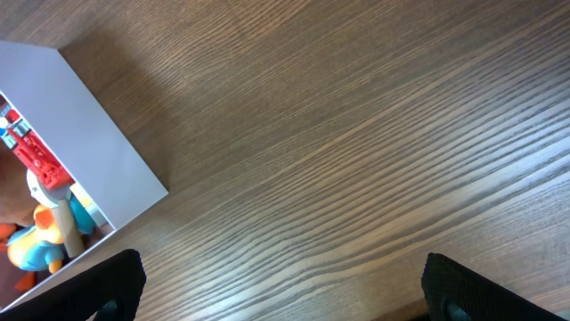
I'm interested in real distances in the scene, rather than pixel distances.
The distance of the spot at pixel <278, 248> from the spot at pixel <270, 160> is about 10.2 centimetres.
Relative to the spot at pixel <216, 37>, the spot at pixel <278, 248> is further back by 4.7 centimetres.
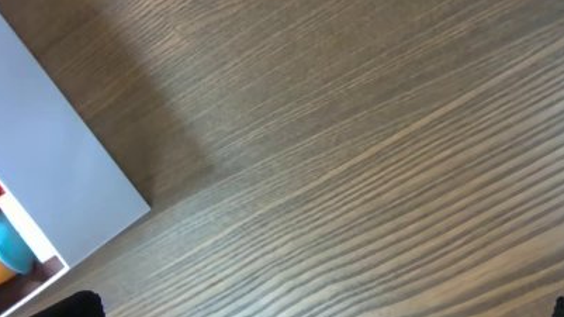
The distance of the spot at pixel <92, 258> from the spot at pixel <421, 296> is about 24.6 centimetres.
